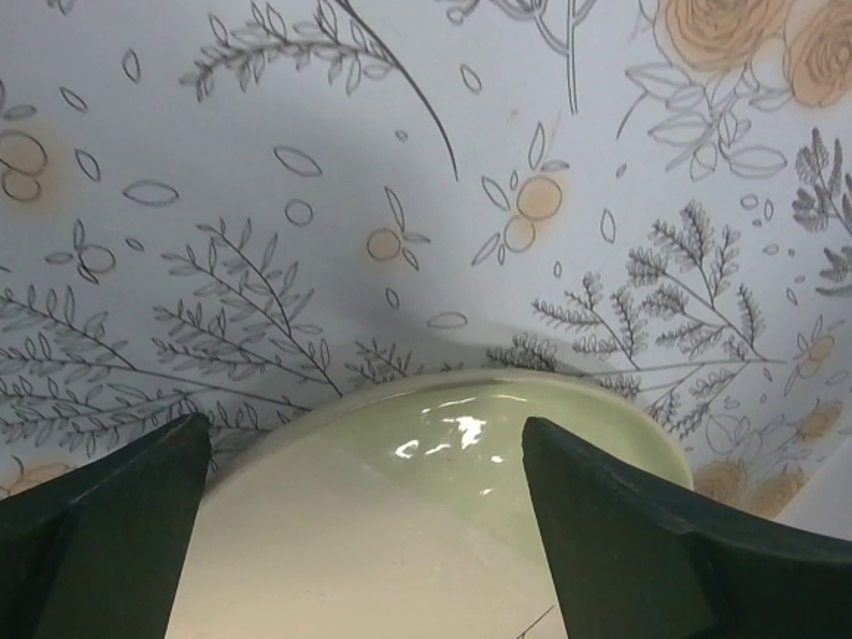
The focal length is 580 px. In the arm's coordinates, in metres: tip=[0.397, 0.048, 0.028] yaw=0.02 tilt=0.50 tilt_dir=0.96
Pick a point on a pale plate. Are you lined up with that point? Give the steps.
Pale plate: pixel (367, 570)
Going straight down, the gripper lands at: (355, 412)
Error right in the image ≈ 0.003 m
Error up in the image ≈ -0.060 m
Image right, in the arm's axes = (cos(yaw), sin(yaw)) = (cos(0.02), sin(0.02)) = (1.000, 0.020)
Image up, in the arm's axes = (-sin(yaw), cos(yaw)) = (-0.020, 1.000)
Move = error right × image right + error up × image up = 0.003 × (1.000, 0.020) + (-0.060) × (-0.020, 1.000) = (0.004, -0.060) m
Goal = tip + move = (0.397, 0.048) + (0.004, -0.060) = (0.401, -0.012) m
Length of the move = √(0.004² + (-0.060)²) = 0.060 m
Lined up (within 0.02 m)? 0.060 ≥ 0.02, so no
